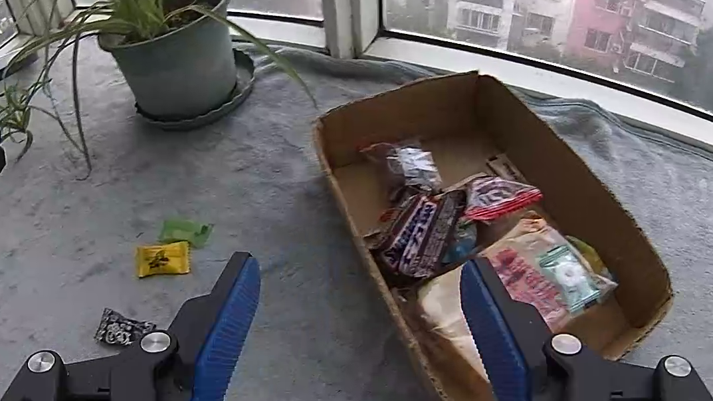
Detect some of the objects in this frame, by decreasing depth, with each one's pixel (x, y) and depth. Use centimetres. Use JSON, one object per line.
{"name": "green snack packet", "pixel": [197, 234], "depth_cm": 32.2}
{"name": "clear plastic snack package", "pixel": [406, 165], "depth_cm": 31.8}
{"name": "yellow snack packet", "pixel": [172, 258], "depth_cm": 30.2}
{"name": "clear plastic snack package", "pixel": [490, 197], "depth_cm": 26.7}
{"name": "black snack packet", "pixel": [113, 328], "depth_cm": 25.2}
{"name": "clear plastic snack package", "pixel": [535, 264], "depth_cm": 23.4}
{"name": "green snack packet", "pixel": [579, 289], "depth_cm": 20.6}

